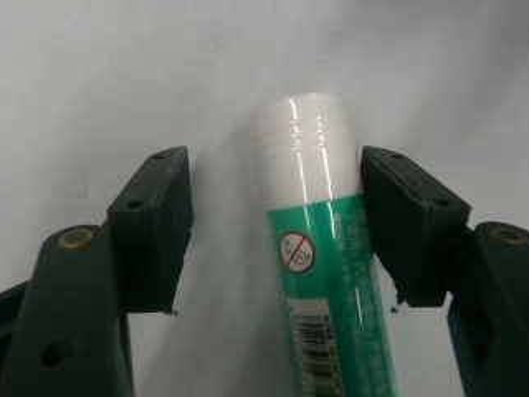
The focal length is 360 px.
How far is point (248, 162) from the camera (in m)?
0.108
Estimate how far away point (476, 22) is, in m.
0.114
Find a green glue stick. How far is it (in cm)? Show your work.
Pixel: (308, 161)
Edge pixels: (277, 256), (370, 241)
Span in the image = √((370 − 277)² + (256 − 241)²) = 94 px
Physical span ≈ 2.3 cm
Distance = focal length × physical span ÷ span in the image = 360 × 2.3 ÷ 94 = 8.8 cm
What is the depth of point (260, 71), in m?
0.109
